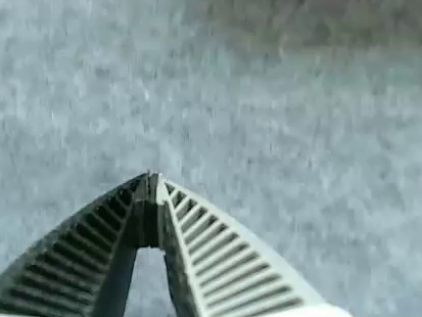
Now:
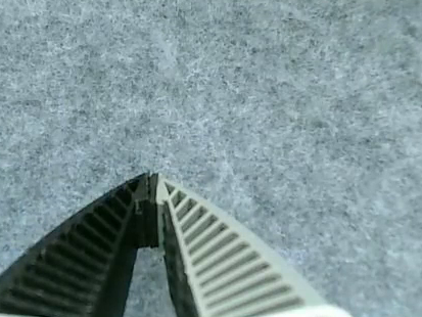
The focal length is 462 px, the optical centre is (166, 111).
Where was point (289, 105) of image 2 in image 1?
[283, 211]
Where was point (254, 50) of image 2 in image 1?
[250, 160]
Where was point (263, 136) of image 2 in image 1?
hidden
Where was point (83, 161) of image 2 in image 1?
hidden
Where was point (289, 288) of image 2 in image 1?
on the gripper
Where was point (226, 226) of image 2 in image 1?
on the gripper
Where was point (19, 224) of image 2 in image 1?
out of view
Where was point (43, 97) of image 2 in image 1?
[62, 200]
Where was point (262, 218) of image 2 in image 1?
out of view
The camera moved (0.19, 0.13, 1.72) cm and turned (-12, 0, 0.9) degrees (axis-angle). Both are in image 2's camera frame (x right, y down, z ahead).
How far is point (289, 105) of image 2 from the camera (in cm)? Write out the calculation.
In image 1: (283, 211)
Lens distortion: small
Corrected for the turn = (283, 211) rotated by (12, 0, -0.9) degrees = (281, 111)
Disparity in x = 281 − 289 = -8 px, too small to triangulate
Estimated depth ≈ 12.4 cm
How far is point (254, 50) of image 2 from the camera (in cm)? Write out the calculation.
In image 1: (250, 160)
Lens distortion: small
Corrected for the turn = (250, 160) rotated by (12, 0, -0.9) degrees = (250, 62)
Disparity in y = 62 − 50 = 12 px
Pixels from centre = 62 − 111 = -49 px
Depth = (focal length × move down − pixels from centre × move ahead) ÷ disparity = (462 × 0.13 − (-49) × 1.72) ÷ 12 = (60.06 − (-84.28)) ÷ 12 = 144.34 ÷ 12 = 12.0 cm
